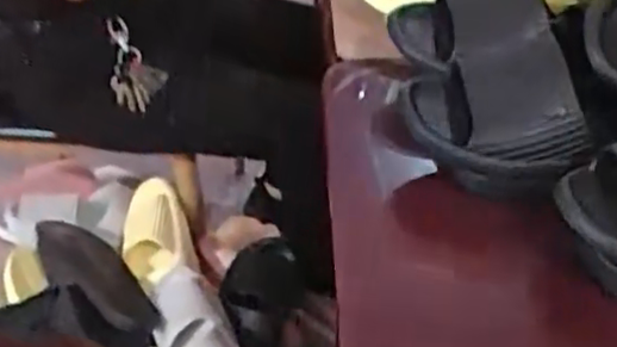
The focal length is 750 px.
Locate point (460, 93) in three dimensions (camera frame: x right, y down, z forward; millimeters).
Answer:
(124, -66, 602)

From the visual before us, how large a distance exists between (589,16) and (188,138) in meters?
0.76

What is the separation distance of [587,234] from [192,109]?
808 mm

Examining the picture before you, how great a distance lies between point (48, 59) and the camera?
1.19 metres

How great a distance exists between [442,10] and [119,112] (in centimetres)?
65.7

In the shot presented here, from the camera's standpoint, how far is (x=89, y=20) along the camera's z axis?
1130mm

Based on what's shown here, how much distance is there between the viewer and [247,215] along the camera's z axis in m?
1.68

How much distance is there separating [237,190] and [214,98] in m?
0.63

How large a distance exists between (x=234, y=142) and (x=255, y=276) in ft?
0.71

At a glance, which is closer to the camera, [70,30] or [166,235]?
[70,30]

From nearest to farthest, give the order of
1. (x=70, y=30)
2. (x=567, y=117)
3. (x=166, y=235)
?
(x=567, y=117)
(x=70, y=30)
(x=166, y=235)

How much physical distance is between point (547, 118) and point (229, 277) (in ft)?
2.64

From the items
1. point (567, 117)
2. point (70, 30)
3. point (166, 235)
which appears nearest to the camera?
point (567, 117)

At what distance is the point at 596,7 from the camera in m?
0.60

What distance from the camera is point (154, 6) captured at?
1.10 metres

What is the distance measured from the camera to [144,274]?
50.58 inches

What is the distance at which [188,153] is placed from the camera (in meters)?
1.26

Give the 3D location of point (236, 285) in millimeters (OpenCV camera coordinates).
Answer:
(-110, 180, 1258)

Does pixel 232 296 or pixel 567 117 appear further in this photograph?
pixel 232 296

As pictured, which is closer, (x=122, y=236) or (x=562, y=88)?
(x=562, y=88)

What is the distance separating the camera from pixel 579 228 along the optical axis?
500 mm

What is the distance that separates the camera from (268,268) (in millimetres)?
1237

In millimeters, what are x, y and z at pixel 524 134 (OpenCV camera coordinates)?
(166, -30, 558)
